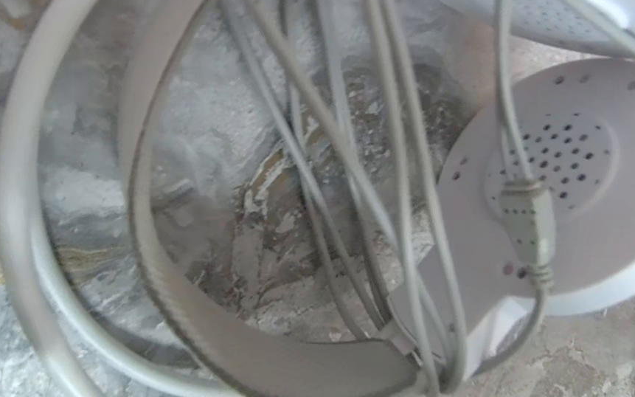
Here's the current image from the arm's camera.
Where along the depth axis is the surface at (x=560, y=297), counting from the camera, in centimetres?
around 15.9 centimetres
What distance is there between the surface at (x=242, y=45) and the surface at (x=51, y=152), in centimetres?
around 6.4 centimetres
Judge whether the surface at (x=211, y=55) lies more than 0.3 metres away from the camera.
no
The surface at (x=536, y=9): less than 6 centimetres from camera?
no
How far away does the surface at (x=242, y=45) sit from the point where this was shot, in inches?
around 6.3 inches
